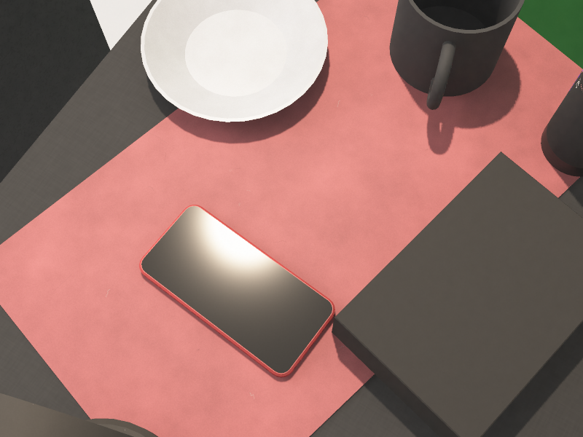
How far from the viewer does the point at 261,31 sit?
630mm

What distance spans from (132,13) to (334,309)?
3.349 feet

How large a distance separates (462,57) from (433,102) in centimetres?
4.1

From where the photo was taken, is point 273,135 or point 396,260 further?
point 273,135

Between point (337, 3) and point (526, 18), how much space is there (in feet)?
1.387

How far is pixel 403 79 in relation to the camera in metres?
0.616

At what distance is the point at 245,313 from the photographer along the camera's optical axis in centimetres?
53.6

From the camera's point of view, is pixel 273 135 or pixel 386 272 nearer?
pixel 386 272

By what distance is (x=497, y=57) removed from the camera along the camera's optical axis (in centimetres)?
58.8

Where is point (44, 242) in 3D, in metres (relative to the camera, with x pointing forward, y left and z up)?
(0.566, 0.189, -0.019)

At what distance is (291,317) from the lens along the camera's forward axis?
21.05 inches

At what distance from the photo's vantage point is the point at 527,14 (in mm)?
958

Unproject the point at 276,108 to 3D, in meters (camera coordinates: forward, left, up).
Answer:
(0.582, 0.012, 0.086)

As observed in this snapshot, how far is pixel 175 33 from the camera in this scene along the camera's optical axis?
2.046 ft

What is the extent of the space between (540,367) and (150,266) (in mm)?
283

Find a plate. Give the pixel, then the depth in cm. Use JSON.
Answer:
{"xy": [233, 54], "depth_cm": 62.2}

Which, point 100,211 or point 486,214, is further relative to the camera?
point 100,211

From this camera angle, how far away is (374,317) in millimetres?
496
